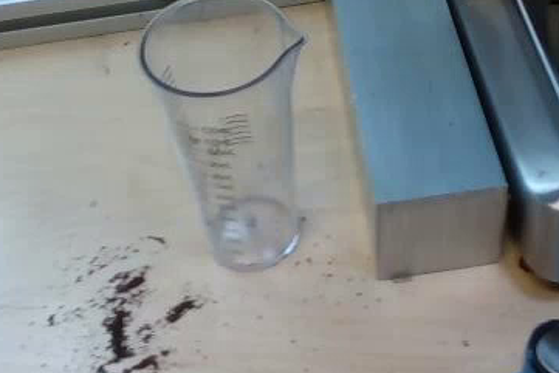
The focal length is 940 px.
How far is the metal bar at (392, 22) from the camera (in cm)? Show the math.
Physical span ~ 5.0 cm
Edge pixels: (338, 33), (449, 12)
Span in the image = sqrt((449 - 338)**2 + (33 - 12)**2) = 113 px
Depth = focal length * physical span / span in the image = 940 * 5.0 / 113 = 41.6 cm
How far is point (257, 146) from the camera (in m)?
0.336
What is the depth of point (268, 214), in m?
0.375
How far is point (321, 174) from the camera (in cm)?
43.4
